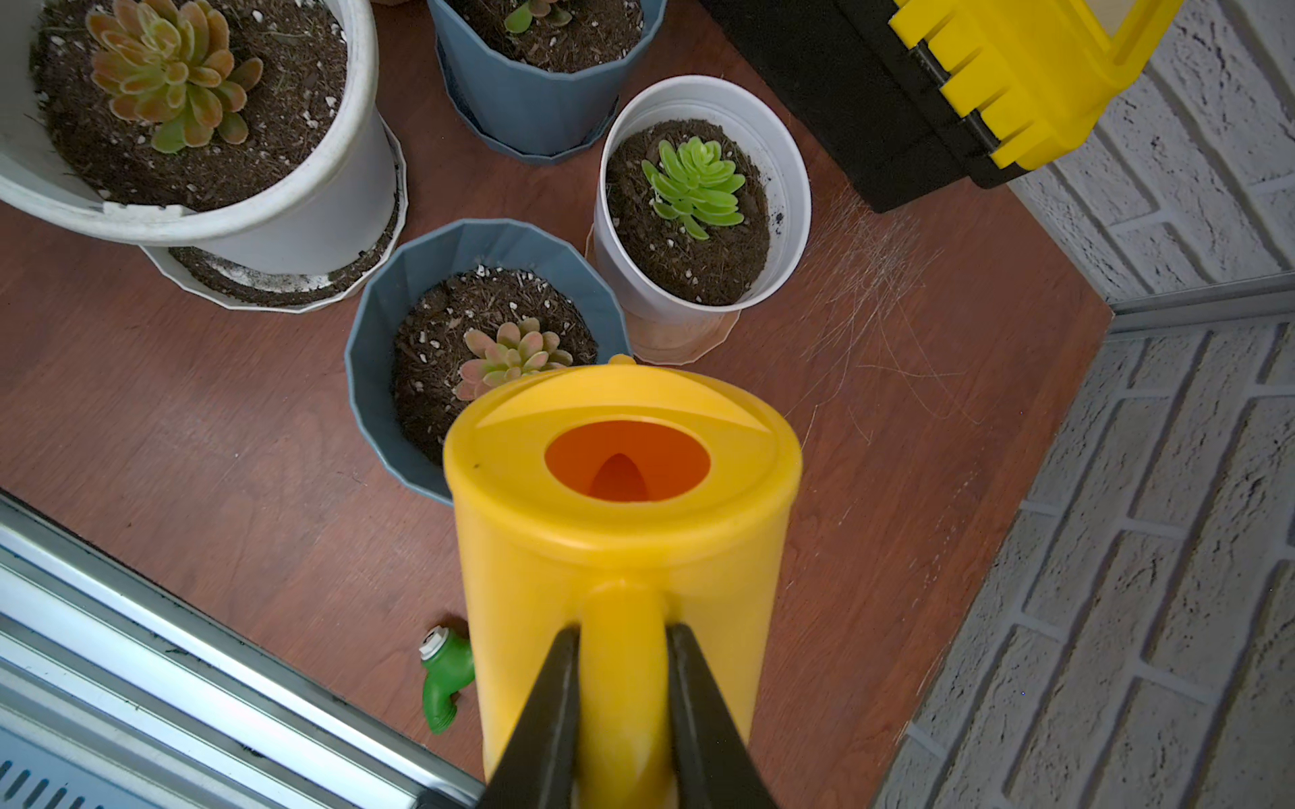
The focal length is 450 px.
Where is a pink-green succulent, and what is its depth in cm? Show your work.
Pixel: (523, 352)
Edges: (460, 368), (557, 334)
Size in pixels = √((557 − 460)² + (368 − 334)²) = 103 px
Physical size ≈ 5.6 cm
Distance from the camera = focal length × physical size / size in pixels = 450 × 5.6 / 103 = 24.5 cm
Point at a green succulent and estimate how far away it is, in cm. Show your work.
Pixel: (695, 189)
Edges: (656, 197), (742, 175)
Size in pixels = √((742 − 656)² + (197 − 175)²) = 89 px
Physical size ≈ 5.5 cm
Distance from the camera = focal length × physical size / size in pixels = 450 × 5.5 / 89 = 27.8 cm
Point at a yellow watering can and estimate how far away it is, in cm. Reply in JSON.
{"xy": [595, 534], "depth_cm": 7.3}
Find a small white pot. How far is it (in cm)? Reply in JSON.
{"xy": [712, 99], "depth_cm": 27.2}
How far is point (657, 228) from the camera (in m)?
0.28
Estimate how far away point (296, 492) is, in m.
0.31
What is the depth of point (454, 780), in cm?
33.6
